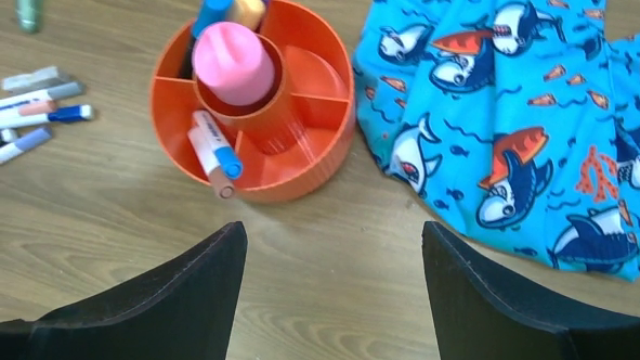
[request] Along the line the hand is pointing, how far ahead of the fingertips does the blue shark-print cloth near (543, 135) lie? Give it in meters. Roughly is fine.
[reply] 0.16 m
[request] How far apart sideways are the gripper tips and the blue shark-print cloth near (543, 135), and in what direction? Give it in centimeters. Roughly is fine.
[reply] Right 16 cm
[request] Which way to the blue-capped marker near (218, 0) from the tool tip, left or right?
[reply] Left
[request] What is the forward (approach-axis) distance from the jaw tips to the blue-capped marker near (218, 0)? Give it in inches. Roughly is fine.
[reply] 7 in
